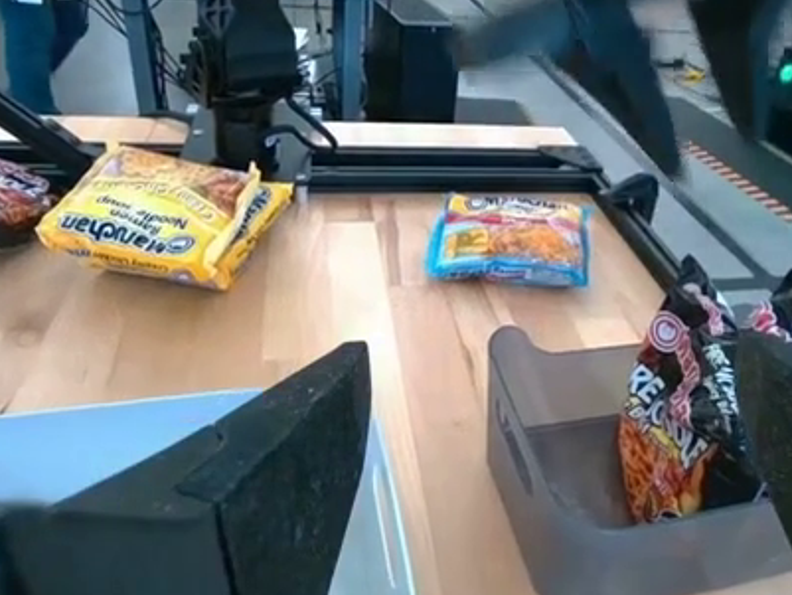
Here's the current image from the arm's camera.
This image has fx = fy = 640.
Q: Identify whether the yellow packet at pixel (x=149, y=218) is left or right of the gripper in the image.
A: Left
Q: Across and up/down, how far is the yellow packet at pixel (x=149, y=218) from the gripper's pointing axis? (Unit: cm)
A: 24.9cm to the left, 7.2cm down
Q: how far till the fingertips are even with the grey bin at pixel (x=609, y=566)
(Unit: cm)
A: 12.4cm
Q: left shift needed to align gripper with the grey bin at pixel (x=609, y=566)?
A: No
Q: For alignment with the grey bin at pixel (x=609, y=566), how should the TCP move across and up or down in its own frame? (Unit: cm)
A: 4.7cm to the right, 17.0cm down
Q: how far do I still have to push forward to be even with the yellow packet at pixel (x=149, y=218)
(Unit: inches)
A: 13.5in
